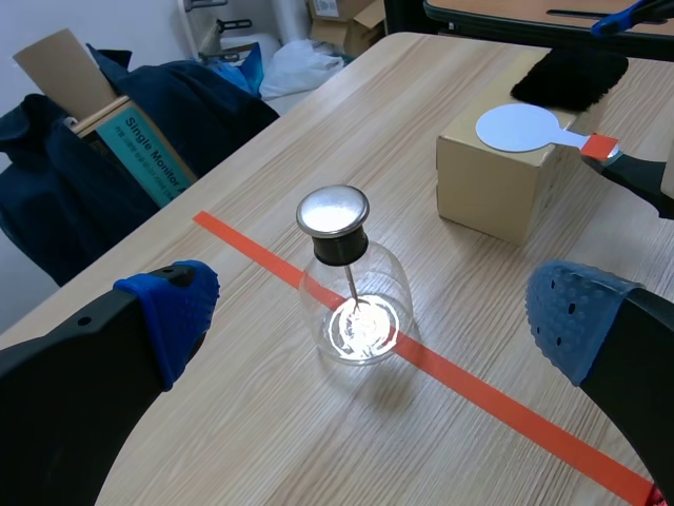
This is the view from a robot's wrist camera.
Of right or left, which half of the picture lacks the thin strip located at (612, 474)?
Answer:
left
Would a robot that believes the flask is further left than the thin strip in this view be mistaken?
Answer:
no
Which half of the picture (right or left) would you mask so that the part of the box located at (495, 192) stays visible?
Answer:
left
